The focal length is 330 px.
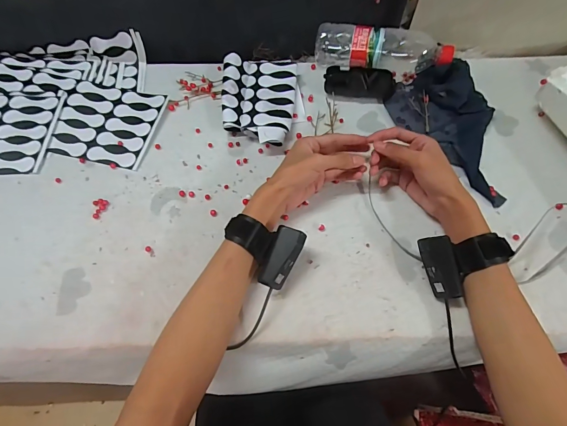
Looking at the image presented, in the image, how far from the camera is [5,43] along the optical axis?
1.837 feet

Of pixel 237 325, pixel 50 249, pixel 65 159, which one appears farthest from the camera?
pixel 65 159

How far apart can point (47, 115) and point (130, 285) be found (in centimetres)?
31.9

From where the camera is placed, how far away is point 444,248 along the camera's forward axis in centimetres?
37.8

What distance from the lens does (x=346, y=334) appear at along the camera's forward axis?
0.38m

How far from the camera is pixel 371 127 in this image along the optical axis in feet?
1.73

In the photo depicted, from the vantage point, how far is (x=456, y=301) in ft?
1.28

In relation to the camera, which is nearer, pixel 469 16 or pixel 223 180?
pixel 223 180

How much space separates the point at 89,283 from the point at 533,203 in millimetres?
590

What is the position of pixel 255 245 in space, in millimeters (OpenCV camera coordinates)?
(-32, 38, 380)

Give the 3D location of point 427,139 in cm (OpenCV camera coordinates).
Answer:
(18.8, -9.5, 42.9)

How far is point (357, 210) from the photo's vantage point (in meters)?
0.45

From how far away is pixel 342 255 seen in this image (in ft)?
1.38

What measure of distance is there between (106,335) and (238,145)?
0.30 m

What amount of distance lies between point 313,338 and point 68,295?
298mm

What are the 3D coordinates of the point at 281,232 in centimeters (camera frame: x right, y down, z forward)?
(-0.2, 2.2, 37.8)

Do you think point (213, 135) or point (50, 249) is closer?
point (50, 249)

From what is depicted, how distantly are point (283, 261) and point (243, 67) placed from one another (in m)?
0.35

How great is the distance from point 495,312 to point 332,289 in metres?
0.17

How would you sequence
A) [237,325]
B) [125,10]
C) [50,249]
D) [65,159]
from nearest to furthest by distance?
[237,325], [50,249], [65,159], [125,10]

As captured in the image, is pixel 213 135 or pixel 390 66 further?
pixel 390 66

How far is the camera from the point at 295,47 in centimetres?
60.0

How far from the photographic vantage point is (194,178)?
1.557ft
